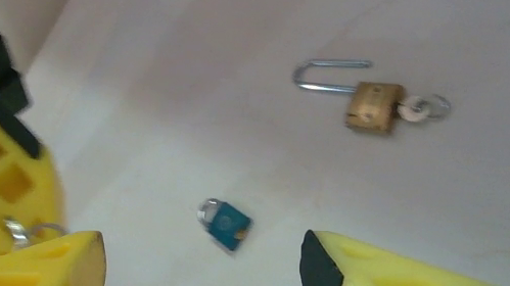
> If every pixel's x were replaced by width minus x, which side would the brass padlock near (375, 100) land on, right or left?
Left.
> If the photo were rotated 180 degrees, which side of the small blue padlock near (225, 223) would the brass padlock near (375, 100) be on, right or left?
Left.
